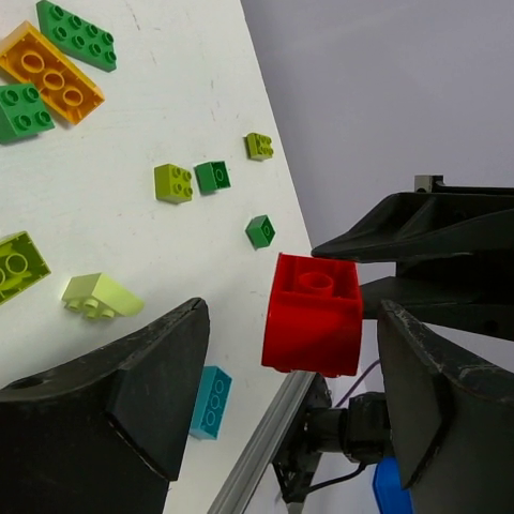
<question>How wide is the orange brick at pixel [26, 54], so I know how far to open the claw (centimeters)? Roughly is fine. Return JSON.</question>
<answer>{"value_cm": 3}</answer>
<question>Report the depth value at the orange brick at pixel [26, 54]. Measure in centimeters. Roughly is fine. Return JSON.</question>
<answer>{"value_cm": 28}</answer>
